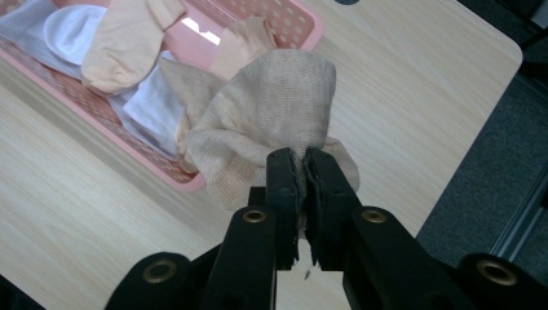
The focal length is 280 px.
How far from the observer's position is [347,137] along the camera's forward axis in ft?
1.13

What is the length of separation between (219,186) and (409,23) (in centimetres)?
35.5

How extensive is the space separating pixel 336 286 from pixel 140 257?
0.725ft

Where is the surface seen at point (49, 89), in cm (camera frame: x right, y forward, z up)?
(-19.4, 24.1, 5.6)

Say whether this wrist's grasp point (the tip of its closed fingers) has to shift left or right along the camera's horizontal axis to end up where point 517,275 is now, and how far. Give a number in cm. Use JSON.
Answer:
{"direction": "right", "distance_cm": 3.9}

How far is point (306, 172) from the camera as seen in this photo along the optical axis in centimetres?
10.1

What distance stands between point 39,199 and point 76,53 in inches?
6.68

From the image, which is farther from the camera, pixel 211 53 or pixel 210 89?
pixel 211 53

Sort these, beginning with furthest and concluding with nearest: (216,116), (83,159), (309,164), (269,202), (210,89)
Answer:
1. (83,159)
2. (210,89)
3. (216,116)
4. (309,164)
5. (269,202)

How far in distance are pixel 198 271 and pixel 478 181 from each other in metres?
1.23

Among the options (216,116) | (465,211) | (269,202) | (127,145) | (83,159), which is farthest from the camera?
(465,211)

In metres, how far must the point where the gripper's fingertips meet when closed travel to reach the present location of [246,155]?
0.04

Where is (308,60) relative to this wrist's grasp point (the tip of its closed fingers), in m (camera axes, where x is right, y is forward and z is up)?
(0.007, 0.014, 0.049)

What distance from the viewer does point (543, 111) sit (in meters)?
1.07

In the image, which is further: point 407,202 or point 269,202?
point 407,202

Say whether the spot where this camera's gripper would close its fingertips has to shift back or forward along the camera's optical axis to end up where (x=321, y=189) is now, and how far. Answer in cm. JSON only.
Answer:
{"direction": "back", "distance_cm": 3.0}

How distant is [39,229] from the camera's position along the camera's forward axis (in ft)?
1.00

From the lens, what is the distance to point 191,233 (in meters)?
0.31

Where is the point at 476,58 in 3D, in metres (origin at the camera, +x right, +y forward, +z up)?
(0.269, 0.370, 0.128)

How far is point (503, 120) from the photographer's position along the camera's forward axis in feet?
3.47

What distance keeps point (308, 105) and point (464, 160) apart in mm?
1133

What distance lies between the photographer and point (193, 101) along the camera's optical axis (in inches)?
10.84

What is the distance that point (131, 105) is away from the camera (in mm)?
290

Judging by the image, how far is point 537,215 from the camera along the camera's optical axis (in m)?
1.02

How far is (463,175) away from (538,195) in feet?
0.96

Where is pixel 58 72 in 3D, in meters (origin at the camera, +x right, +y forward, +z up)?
(-0.251, 0.325, 0.096)

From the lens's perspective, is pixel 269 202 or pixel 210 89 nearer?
pixel 269 202
